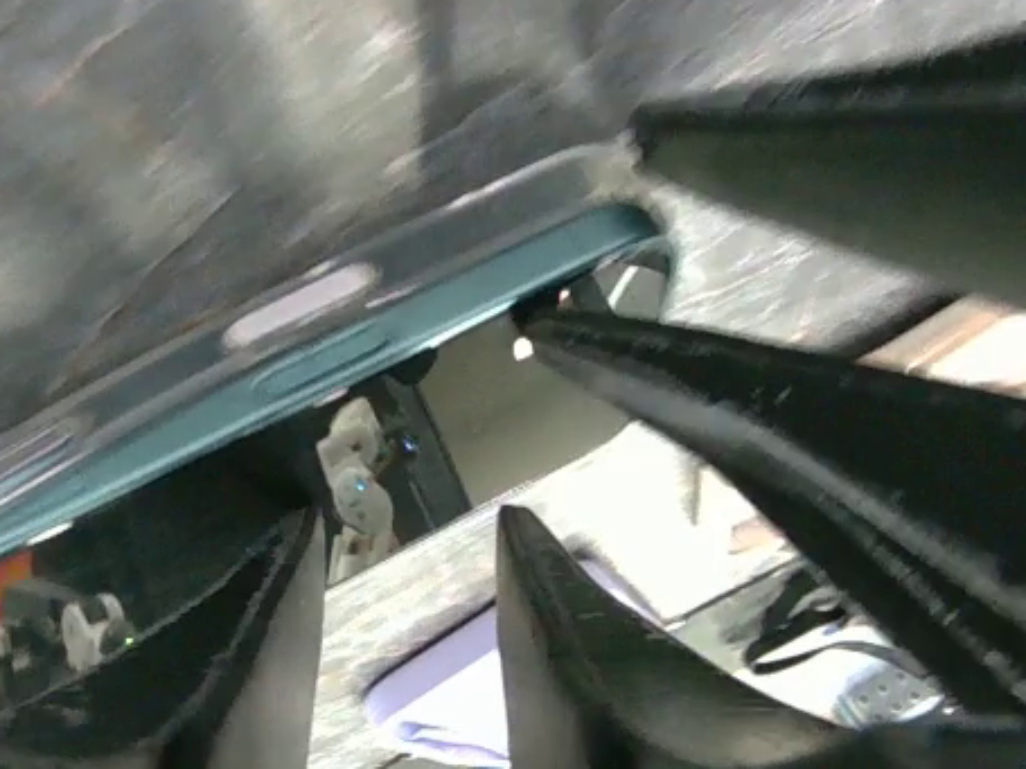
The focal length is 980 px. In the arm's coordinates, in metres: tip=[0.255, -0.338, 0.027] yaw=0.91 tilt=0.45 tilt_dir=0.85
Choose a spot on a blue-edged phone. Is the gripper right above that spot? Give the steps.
Blue-edged phone: pixel (407, 292)
Going straight down, the gripper lands at: (369, 457)
Gap right in the image ≈ 0.006 m
Gap up in the image ≈ 0.039 m
Image right, in the arm's axes = (cos(yaw), sin(yaw)) = (cos(0.91), sin(0.91)) = (0.614, 0.790)
Image up, in the arm's axes = (-sin(yaw), cos(yaw)) = (-0.790, 0.614)
Move = gap right × image right + gap up × image up = 0.006 × (0.614, 0.790) + 0.039 × (-0.790, 0.614) = (-0.027, 0.029) m
Goal = tip + move = (0.255, -0.338) + (-0.027, 0.029) = (0.228, -0.309) m
Distance to move = √((-0.027)² + 0.029²) = 0.040 m
Lined up (within 0.02 m)? 0.040 ≥ 0.02, so no
